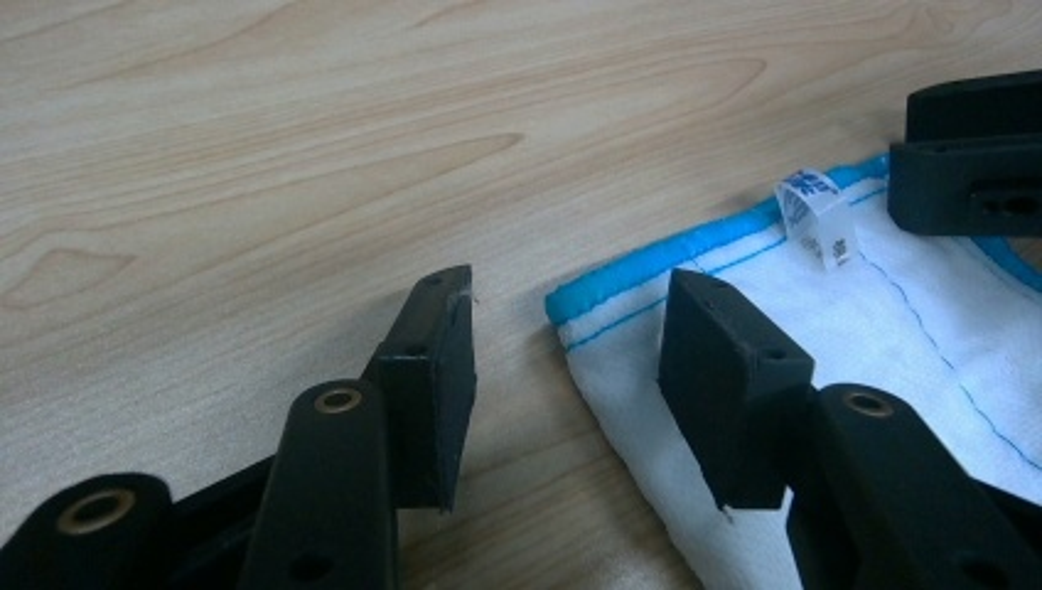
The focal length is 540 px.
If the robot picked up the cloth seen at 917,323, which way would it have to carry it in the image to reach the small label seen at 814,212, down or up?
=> Up.
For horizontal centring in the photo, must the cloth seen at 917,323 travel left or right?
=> Left.
